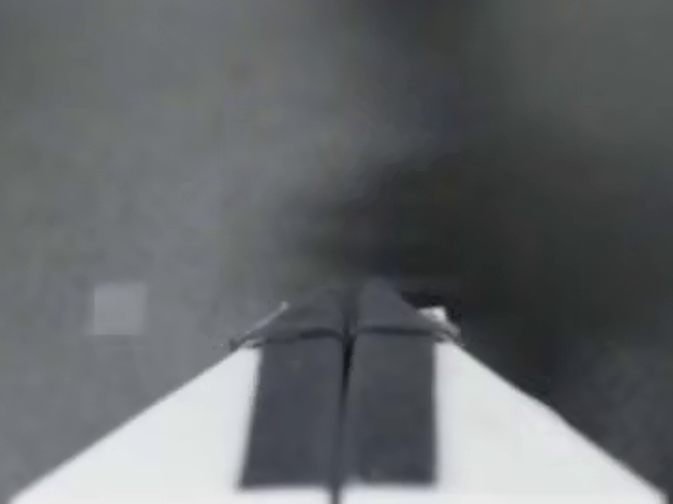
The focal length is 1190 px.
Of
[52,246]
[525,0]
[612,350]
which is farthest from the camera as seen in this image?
[525,0]

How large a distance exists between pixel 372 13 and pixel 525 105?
8.6 centimetres

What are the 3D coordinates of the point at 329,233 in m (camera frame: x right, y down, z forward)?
(-0.002, -0.007, 0.433)

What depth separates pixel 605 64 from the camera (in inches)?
18.71

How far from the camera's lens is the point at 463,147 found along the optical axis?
45.3cm

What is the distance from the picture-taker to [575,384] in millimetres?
379

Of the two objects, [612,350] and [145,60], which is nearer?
[612,350]

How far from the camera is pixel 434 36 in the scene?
0.50 metres

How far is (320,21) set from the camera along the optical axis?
512 millimetres

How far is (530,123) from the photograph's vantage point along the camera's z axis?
0.46 m

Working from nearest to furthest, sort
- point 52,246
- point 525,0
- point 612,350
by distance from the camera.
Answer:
point 612,350 < point 52,246 < point 525,0

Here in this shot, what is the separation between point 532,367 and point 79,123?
0.22m

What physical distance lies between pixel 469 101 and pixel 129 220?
0.14 meters

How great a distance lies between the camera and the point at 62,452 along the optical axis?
38.3cm

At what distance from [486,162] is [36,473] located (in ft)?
0.65

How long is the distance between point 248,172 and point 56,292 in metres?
0.09

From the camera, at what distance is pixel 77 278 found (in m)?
0.43

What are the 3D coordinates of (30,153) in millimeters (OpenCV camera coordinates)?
(-122, -39, 478)

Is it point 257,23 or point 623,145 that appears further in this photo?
point 257,23

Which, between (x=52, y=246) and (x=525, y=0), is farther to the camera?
(x=525, y=0)

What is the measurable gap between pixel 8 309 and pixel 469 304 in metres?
0.17

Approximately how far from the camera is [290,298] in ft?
1.36

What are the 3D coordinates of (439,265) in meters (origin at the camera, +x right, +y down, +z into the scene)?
(0.036, 0.005, 0.417)
